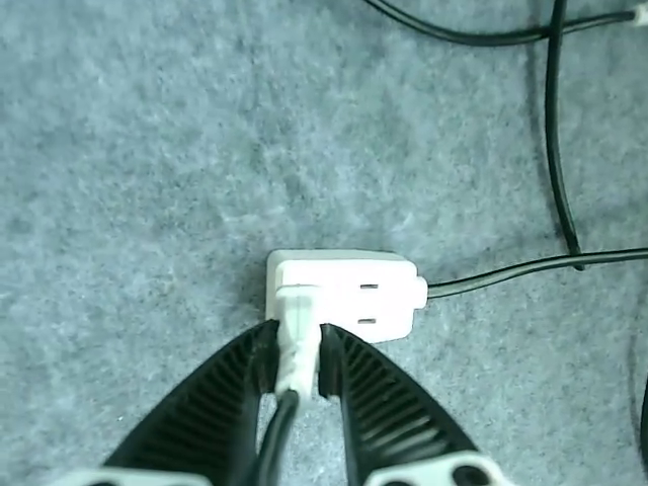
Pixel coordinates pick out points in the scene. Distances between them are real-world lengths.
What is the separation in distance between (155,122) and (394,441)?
114 millimetres

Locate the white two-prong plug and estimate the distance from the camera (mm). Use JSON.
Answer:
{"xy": [296, 328], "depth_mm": 124}

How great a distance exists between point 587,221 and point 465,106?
0.09 metres

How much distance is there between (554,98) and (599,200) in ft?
0.19

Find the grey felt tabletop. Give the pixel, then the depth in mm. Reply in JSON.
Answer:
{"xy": [133, 152], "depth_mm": 141}

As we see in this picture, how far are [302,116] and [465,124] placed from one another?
0.07 meters

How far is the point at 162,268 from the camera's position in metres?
0.15

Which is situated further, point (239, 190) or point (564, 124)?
point (564, 124)

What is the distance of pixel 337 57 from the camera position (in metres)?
0.15

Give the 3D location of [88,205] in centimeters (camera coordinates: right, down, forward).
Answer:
(-7.6, -1.2, 14.1)

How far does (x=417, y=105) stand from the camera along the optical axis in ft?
0.55

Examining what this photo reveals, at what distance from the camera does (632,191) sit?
21.4 cm

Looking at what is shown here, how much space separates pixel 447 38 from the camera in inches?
6.41

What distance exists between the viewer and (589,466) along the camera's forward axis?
0.835 ft

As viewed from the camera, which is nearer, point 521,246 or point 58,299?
point 58,299

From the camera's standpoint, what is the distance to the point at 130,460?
0.257 feet

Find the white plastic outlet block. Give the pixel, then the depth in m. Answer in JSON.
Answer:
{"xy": [354, 294], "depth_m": 0.151}

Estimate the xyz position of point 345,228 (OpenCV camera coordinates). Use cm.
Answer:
(0.4, -0.6, 17.1)

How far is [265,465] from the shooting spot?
8.7 centimetres

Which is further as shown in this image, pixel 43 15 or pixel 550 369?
pixel 550 369
